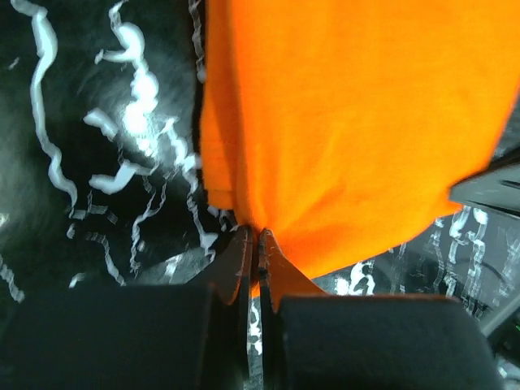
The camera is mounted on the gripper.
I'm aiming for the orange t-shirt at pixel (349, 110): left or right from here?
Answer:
right
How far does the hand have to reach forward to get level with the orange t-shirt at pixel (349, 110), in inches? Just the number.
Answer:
2.1
